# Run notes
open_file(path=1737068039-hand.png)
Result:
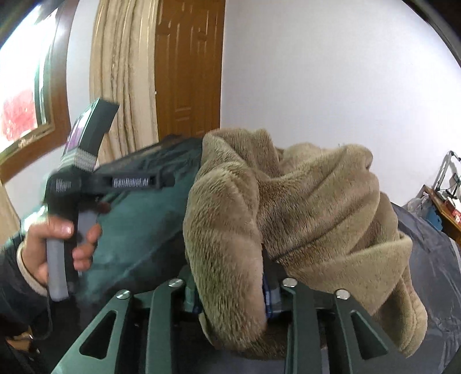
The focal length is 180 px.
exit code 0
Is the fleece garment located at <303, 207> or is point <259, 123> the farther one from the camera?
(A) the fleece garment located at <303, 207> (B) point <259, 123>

(B)

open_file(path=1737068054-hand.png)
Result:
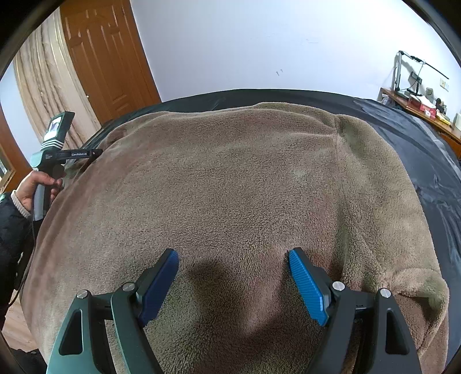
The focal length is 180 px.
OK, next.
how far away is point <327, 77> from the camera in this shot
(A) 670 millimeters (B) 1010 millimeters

(B)

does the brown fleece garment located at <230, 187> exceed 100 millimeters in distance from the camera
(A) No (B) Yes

(B)

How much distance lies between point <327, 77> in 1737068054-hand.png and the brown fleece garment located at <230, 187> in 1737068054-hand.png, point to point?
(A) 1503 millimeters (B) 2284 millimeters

(A)

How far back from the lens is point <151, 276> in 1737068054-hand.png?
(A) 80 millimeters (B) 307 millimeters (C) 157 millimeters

(A)

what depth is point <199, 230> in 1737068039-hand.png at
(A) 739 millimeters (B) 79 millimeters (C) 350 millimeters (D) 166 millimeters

(B)

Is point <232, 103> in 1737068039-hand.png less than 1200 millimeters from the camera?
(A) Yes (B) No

(B)

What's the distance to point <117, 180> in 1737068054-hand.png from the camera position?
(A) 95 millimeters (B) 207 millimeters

(B)

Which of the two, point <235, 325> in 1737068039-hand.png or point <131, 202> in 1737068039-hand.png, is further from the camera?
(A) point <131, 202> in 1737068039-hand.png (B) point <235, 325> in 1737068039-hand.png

(A)

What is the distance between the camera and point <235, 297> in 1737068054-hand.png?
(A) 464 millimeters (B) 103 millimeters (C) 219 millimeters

(B)

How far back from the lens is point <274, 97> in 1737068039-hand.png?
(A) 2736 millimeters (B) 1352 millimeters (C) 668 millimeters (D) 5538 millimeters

(B)

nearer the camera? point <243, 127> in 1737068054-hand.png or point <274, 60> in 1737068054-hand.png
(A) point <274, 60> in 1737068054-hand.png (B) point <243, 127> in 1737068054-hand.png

(B)

